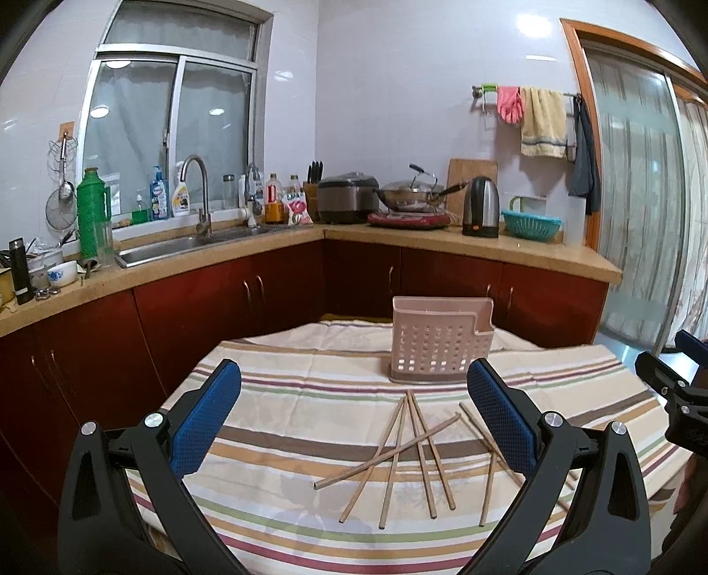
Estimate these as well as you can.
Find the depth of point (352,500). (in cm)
24.7 cm or so.
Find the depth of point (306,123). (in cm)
160.6 cm or so.
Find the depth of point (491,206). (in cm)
87.1 cm or so.
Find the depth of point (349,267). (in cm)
110.2 cm or so.
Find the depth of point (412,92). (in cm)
123.7 cm or so.
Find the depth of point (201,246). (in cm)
79.1 cm or so.
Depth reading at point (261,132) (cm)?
Its depth is about 137.6 cm.
